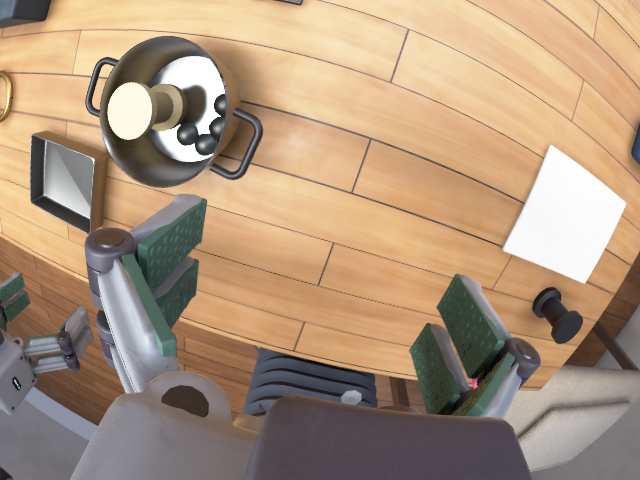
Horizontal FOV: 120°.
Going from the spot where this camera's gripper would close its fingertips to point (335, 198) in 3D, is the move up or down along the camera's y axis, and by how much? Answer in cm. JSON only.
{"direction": "up", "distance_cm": 7.8}

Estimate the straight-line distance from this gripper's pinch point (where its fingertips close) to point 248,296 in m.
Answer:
0.392

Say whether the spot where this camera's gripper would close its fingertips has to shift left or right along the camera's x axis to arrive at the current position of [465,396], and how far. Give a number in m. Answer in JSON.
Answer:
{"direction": "right", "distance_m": 0.057}

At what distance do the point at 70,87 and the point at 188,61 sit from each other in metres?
0.243

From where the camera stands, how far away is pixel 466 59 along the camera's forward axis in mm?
327

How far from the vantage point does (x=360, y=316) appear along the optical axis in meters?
0.508

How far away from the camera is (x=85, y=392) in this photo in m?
2.063

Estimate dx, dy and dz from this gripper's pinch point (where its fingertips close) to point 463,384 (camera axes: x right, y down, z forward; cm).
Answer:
(5.9, 3.9, -2.8)

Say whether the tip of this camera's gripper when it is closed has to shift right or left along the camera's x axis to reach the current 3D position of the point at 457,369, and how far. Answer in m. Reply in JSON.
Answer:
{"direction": "right", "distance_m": 0.058}

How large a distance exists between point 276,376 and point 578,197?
0.685 meters

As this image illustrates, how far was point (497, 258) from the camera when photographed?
0.450 m

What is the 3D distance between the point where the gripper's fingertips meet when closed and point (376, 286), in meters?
0.362

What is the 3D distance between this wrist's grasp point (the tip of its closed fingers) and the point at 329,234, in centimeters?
31.2

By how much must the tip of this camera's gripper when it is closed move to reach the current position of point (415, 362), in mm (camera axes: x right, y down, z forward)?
(47, 40, 4)

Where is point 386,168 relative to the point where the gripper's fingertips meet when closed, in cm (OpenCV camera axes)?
(9.0, -11.7, 26.5)

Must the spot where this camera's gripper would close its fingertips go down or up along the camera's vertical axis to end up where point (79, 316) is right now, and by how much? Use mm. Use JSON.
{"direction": "down", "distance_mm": 62}

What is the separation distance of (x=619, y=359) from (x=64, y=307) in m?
3.544

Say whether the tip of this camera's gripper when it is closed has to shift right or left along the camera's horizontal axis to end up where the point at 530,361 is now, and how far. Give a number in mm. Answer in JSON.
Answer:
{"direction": "right", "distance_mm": 70}

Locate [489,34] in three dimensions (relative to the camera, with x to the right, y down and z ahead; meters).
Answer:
(0.231, -0.280, 0.306)

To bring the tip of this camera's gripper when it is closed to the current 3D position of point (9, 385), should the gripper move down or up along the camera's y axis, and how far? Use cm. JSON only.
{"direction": "down", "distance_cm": 11.7}
